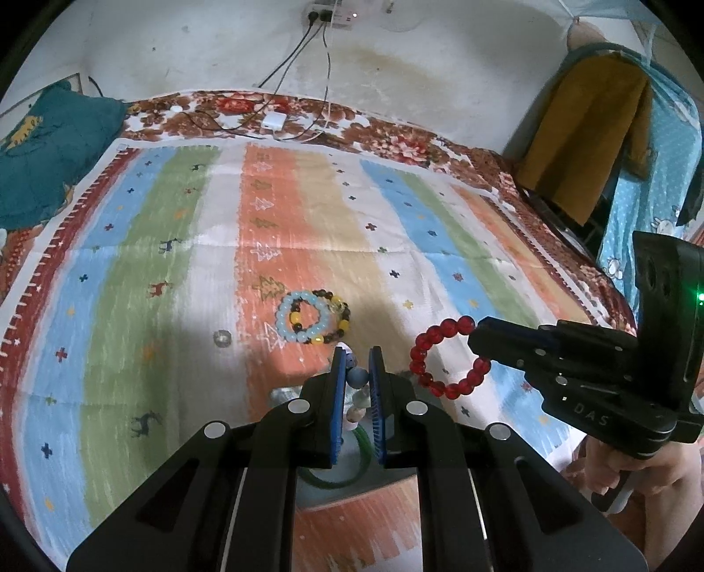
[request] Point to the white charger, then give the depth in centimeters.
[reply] (275, 120), 71.7 centimetres
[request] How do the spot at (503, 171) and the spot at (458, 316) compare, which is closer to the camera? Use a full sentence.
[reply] Looking at the spot at (503, 171) and the spot at (458, 316), what sits nearer the lens is the spot at (458, 316).
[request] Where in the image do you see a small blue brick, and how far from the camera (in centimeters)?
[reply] I'd need a view that shows the small blue brick, and this one doesn't.
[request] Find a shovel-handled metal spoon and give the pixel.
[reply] This photo doesn't show any shovel-handled metal spoon.
